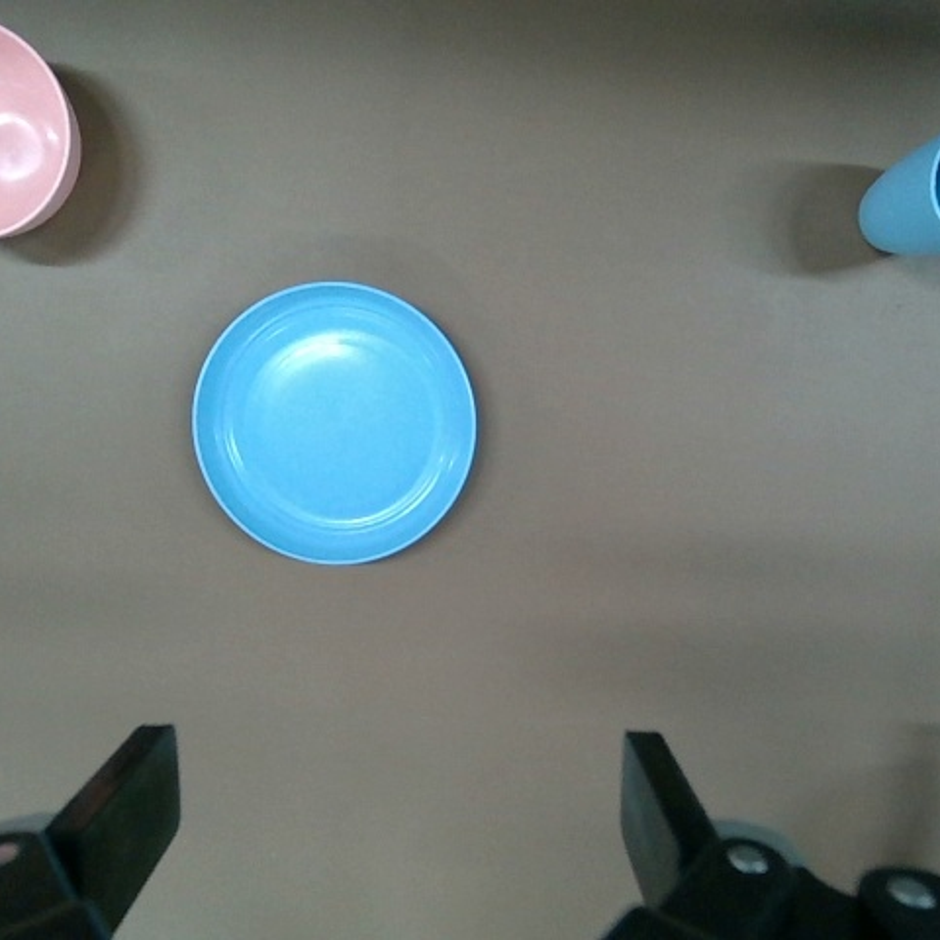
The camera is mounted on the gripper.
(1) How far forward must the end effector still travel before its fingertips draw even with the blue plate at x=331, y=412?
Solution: roughly 15.4 in
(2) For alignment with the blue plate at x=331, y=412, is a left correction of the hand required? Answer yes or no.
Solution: yes
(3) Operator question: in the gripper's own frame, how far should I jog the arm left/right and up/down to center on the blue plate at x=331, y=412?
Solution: 3.0 in left, 2.3 in up
